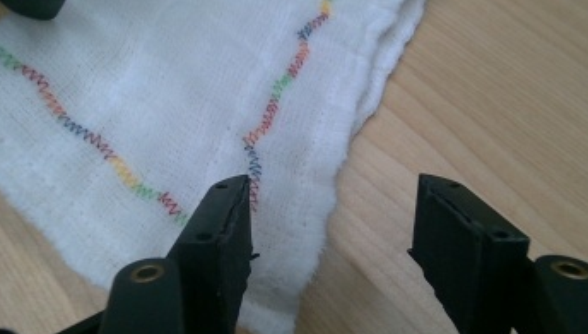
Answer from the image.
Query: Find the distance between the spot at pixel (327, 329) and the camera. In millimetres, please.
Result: ~114 millimetres.
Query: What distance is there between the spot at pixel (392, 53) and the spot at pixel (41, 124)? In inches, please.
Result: ~5.7 inches.
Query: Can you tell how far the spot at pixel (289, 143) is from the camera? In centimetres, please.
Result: ~14.4 centimetres.
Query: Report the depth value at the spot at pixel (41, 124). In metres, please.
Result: ~0.132 metres.
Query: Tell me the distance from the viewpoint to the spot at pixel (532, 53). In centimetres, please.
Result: ~18.3 centimetres.
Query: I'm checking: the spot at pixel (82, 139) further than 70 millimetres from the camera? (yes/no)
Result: Yes.
